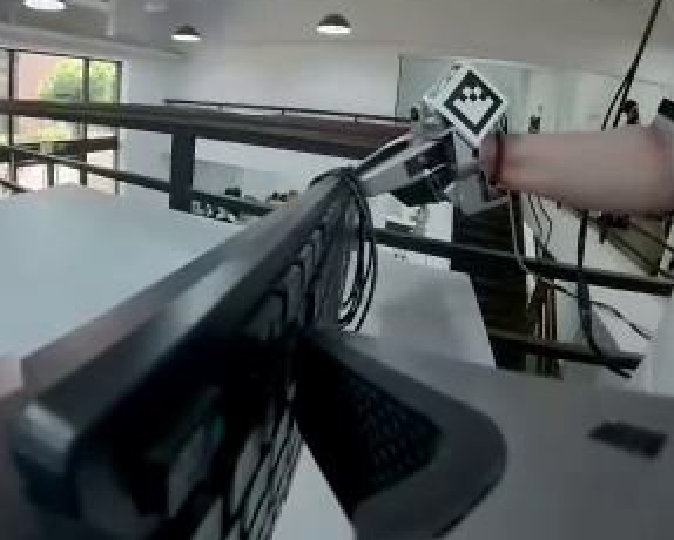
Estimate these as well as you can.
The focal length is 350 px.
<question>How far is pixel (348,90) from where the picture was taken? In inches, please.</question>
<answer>226.6</answer>
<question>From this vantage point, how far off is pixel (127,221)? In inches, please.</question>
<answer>25.7</answer>
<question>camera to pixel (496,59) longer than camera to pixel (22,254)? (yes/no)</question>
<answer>Yes</answer>
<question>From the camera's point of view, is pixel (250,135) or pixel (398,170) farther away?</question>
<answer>pixel (250,135)</answer>
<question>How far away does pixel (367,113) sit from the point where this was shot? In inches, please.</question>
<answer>232.1</answer>
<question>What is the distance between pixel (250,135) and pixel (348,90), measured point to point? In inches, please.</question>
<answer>224.2</answer>
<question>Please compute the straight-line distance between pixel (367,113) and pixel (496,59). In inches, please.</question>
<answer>92.3</answer>
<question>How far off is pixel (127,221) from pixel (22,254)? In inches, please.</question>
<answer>9.4</answer>
